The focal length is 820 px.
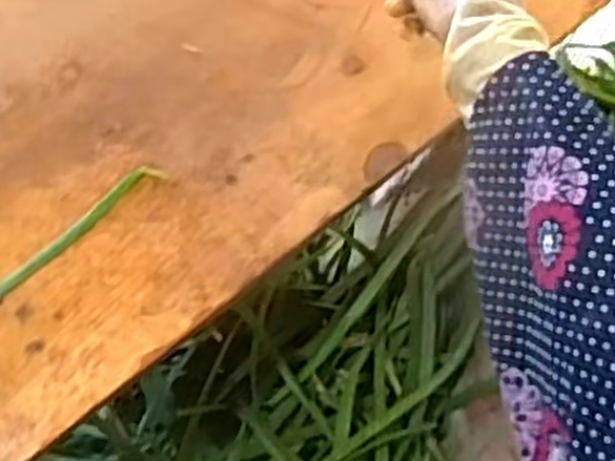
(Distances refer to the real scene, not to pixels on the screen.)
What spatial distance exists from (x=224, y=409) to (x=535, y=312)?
265 mm

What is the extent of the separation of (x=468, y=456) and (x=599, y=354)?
270 millimetres

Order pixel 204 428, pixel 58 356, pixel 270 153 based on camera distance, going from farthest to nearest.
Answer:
pixel 204 428
pixel 270 153
pixel 58 356

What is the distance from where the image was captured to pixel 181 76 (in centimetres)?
51.9

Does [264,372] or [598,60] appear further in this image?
[598,60]

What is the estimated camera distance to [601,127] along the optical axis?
39.9cm

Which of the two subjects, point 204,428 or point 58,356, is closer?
point 58,356

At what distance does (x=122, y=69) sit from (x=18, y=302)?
165 millimetres

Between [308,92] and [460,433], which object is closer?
[308,92]

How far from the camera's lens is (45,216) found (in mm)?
473

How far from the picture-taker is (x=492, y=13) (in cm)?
44.2

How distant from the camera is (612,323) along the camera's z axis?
0.35 m

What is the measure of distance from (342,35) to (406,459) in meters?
0.29

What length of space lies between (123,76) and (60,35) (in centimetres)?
5.2

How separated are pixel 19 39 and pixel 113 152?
0.339 feet

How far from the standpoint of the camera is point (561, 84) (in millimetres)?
411

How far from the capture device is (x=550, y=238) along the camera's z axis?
387 millimetres

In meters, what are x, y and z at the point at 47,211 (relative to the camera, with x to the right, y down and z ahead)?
(-0.155, -0.011, 0.474)

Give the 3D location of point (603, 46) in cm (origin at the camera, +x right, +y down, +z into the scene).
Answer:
(33.0, -20.7, 98.0)

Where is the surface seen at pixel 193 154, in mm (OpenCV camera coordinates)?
(-71, -47, 502)

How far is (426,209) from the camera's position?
0.61 meters

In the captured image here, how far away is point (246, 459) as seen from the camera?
1.851ft

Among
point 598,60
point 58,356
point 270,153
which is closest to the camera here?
point 58,356
